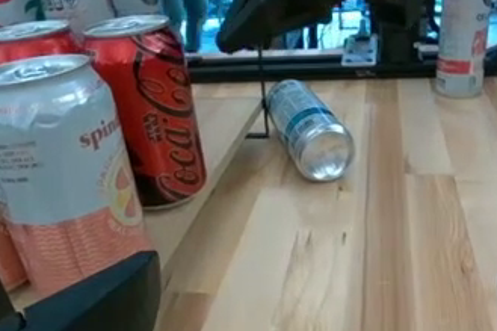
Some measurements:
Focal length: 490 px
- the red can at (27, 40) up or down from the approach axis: Up.
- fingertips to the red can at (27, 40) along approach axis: 21.2cm.
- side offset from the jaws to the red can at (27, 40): Left 16.8cm.
